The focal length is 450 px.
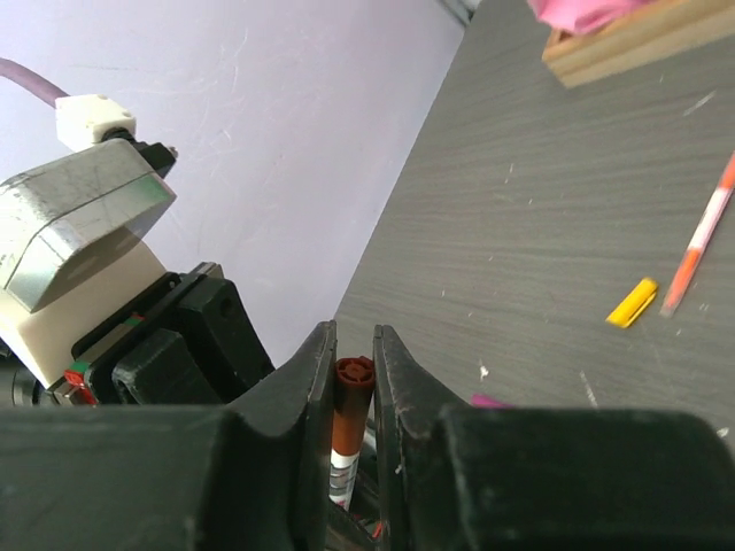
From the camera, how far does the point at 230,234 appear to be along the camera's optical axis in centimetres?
68.2

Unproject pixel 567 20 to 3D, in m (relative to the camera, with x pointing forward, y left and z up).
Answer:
(0.425, -0.197, 0.248)

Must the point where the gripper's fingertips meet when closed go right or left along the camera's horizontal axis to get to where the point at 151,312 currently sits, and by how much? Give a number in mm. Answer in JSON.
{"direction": "left", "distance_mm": 71}

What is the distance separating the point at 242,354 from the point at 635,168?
358 millimetres

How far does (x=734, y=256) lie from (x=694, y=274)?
2.4 cm

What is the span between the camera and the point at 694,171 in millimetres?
333

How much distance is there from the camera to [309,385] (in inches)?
3.62

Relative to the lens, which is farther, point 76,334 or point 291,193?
point 291,193

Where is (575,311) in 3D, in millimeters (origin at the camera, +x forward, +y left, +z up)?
(361, -173, -25)

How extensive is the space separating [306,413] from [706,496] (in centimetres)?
5.7

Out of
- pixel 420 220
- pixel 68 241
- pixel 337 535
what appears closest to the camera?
pixel 68 241

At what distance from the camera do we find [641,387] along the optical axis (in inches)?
11.87

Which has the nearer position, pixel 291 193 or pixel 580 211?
pixel 580 211

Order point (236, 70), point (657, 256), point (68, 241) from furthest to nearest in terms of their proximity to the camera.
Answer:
point (236, 70) → point (657, 256) → point (68, 241)

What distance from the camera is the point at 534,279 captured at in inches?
16.03

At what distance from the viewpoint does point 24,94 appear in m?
0.540

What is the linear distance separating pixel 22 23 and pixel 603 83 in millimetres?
656

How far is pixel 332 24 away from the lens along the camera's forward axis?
73.2 cm

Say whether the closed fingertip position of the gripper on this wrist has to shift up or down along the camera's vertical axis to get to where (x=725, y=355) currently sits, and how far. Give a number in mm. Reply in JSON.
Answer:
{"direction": "down", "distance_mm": 28}

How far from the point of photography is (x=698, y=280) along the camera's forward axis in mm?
300

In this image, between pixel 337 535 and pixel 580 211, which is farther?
pixel 580 211

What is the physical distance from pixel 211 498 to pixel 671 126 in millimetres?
443

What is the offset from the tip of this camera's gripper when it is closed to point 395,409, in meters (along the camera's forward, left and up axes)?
(-0.071, -0.008, -0.005)

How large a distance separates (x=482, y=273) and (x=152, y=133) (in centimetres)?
48.0

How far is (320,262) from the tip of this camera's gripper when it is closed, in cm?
62.0

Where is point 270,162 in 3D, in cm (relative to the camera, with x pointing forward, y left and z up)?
(70.3, 14.2, 18.5)

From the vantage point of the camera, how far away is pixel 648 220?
345 millimetres
